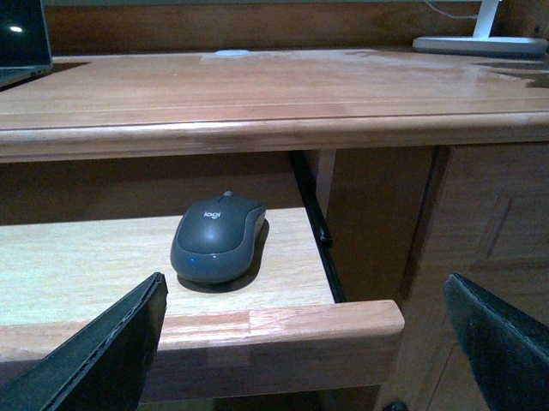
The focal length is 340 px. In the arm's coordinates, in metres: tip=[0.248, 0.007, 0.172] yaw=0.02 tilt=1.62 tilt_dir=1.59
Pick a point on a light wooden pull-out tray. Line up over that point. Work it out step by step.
Light wooden pull-out tray: at (78, 266)
Where the gripper would land: (301, 311)
Gap right in the picture ≈ -0.148 m
Gap up in the picture ≈ 0.111 m
Picture right, in the arm's axes = (cos(yaw), sin(yaw)) = (cos(0.02), sin(0.02)) = (1.000, 0.020)
Picture up, in the arm's axes = (-sin(yaw), cos(yaw)) = (-0.020, 1.000)
Move = gap right · picture right + gap up · picture up = -0.148 · (1.000, 0.020) + 0.111 · (-0.020, 1.000) = (-0.150, 0.108) m
Target = tip + move = (0.248, 0.007) + (-0.150, 0.108) = (0.098, 0.115) m
Length of the move = √((-0.150)² + 0.108²) = 0.185 m
Lined up to begin with (within 0.02 m)? 0.185 ≥ 0.02, so no
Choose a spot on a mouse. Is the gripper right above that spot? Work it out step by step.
Mouse: at (216, 241)
Where the gripper would land: (301, 311)
Gap right in the picture ≈ -0.046 m
Gap up in the picture ≈ 0.098 m
Picture right, in the arm's axes = (cos(yaw), sin(yaw)) = (cos(0.02), sin(0.02)) = (1.000, 0.020)
Picture up, in the arm's axes = (-sin(yaw), cos(yaw)) = (-0.020, 1.000)
Move = gap right · picture right + gap up · picture up = -0.046 · (1.000, 0.020) + 0.098 · (-0.020, 1.000) = (-0.048, 0.097) m
Target = tip + move = (0.248, 0.007) + (-0.048, 0.097) = (0.200, 0.104) m
Length of the move = √((-0.048)² + 0.097²) = 0.108 m
Lined up (within 0.02 m)? 0.108 ≥ 0.02, so no
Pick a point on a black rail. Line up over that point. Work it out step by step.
Black rail: at (310, 206)
Where the gripper would land: (301, 311)
Gap right in the picture ≈ 0.020 m
Gap up in the picture ≈ 0.185 m
Picture right, in the arm's axes = (cos(yaw), sin(yaw)) = (cos(0.02), sin(0.02)) = (1.000, 0.020)
Picture up, in the arm's axes = (-sin(yaw), cos(yaw)) = (-0.020, 1.000)
Move = gap right · picture right + gap up · picture up = 0.020 · (1.000, 0.020) + 0.185 · (-0.020, 1.000) = (0.016, 0.185) m
Target = tip + move = (0.248, 0.007) + (0.016, 0.185) = (0.264, 0.192) m
Length of the move = √(0.016² + 0.185²) = 0.186 m
Lined up to begin with (within 0.02 m)? 0.186 ≥ 0.02, so no
